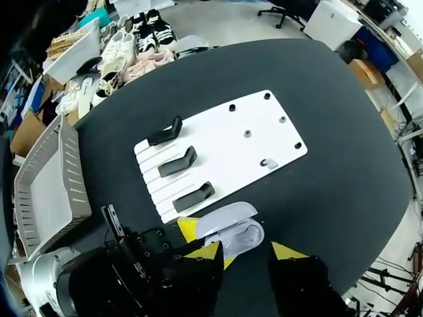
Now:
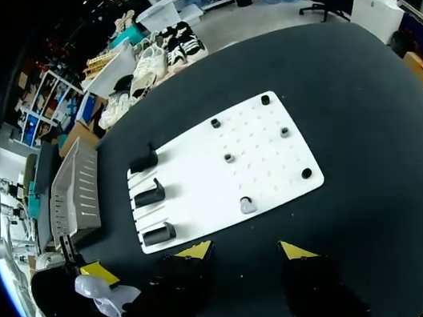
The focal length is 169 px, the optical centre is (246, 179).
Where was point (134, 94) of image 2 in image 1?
[105, 78]
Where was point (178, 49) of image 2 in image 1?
[151, 36]
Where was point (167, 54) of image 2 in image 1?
[138, 40]
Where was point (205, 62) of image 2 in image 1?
[204, 57]
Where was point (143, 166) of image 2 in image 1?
[164, 138]
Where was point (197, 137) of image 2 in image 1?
[216, 116]
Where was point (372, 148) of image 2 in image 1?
[332, 133]
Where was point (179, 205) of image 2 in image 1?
[205, 170]
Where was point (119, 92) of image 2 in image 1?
[82, 76]
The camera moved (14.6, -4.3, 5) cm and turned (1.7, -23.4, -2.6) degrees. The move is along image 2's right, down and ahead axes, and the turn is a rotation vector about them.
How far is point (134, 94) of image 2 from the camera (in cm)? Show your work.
Same point in image 1: (105, 78)
Lens distortion: too large to triangulate
Estimated depth ≈ 54.1 cm
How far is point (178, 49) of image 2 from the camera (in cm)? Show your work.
Same point in image 1: (151, 36)
Lens distortion: too large to triangulate
Estimated depth ≈ 59.2 cm
